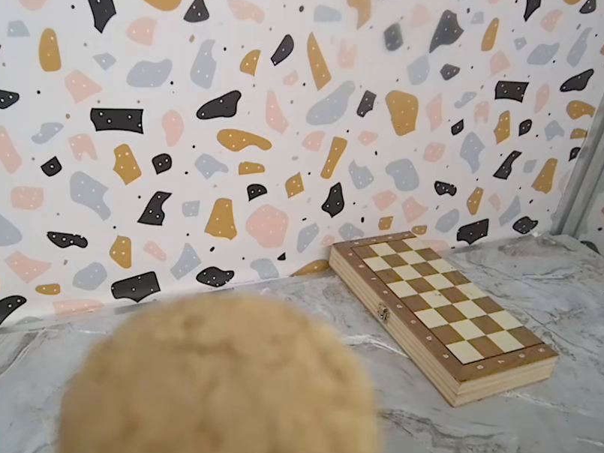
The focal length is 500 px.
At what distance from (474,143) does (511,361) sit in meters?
0.303

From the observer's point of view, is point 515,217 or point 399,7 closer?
point 399,7

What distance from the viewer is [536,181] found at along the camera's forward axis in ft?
2.669

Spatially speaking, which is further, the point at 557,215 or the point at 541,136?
the point at 557,215

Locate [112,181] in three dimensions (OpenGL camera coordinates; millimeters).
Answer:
(-205, 44, -515)

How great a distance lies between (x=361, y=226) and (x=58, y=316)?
401 millimetres

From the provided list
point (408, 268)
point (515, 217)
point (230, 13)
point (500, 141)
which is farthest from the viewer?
point (515, 217)

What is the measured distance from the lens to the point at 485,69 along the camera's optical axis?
0.674m

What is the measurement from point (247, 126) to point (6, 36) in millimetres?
252

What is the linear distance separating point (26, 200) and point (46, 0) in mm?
182

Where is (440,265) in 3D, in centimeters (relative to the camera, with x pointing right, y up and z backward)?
(16.5, -4.7, -65.7)

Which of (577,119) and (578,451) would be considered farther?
(577,119)

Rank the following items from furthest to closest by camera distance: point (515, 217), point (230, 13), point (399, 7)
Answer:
point (515, 217) > point (399, 7) > point (230, 13)

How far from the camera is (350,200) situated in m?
0.674

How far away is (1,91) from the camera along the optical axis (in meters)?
0.430

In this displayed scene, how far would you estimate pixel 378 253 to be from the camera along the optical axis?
2.169ft

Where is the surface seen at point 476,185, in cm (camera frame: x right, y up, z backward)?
(23.7, 5.1, -76.2)

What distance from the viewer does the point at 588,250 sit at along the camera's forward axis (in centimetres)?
80.8

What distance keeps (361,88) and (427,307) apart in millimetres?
244

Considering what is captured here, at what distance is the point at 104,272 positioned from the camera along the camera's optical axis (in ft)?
1.826

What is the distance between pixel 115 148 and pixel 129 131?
2.2 cm

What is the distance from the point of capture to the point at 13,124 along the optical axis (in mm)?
447

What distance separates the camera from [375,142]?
0.650 metres
